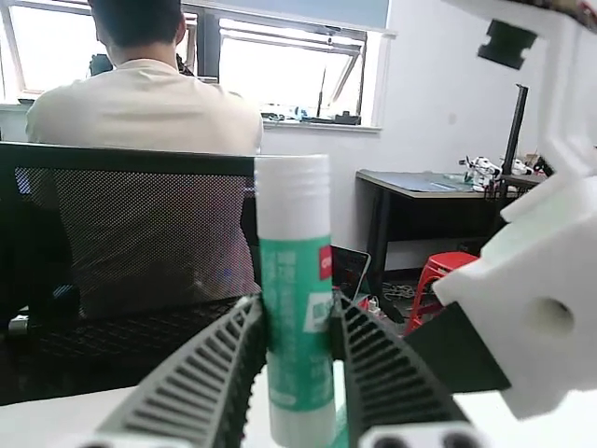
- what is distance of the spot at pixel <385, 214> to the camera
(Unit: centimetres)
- approx. 220.2 centimetres
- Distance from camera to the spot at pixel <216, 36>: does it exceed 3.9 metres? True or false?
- false
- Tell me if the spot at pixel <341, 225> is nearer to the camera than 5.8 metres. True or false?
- true
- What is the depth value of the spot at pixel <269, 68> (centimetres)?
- approx. 217.0 centimetres
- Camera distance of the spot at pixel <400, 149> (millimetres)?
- approx. 2391 millimetres
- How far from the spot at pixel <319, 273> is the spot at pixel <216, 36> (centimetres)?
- approx. 203.0 centimetres
